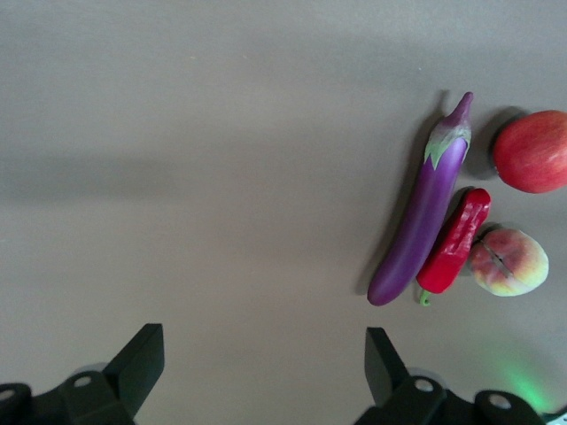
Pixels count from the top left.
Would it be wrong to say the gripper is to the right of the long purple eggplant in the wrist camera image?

yes

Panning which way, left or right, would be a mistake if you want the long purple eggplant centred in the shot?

left

